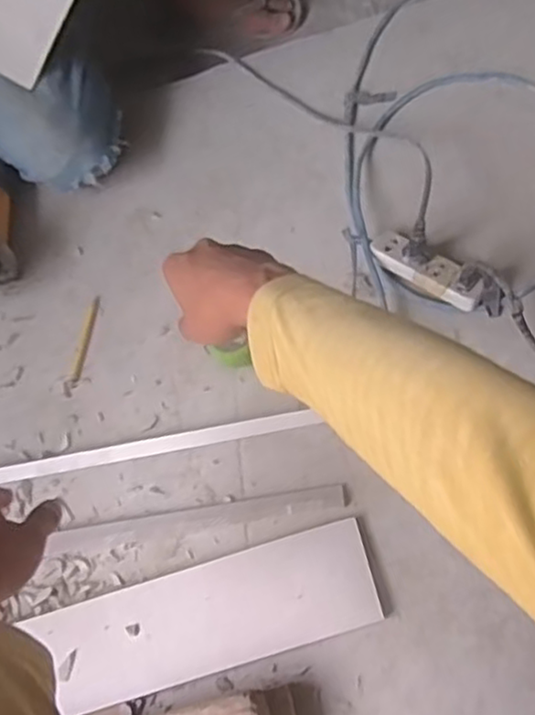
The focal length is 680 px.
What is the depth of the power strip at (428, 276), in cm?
77.0
